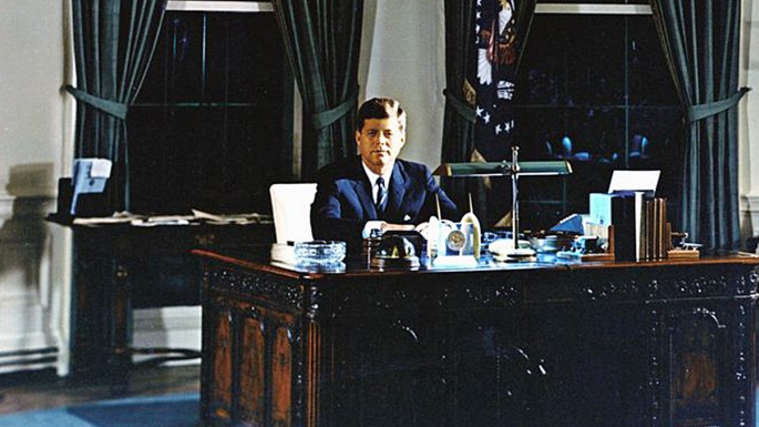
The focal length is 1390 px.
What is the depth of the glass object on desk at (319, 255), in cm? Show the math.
Endpoints: (293, 254), (346, 256)
Physical size ≈ 18.9 cm
Size in pixels = √((346 - 293)² + (256 - 254)²) = 53 px
Distance = focal length · physical size / size in pixels = 1390 · 18.9 / 53 = 495.7 cm
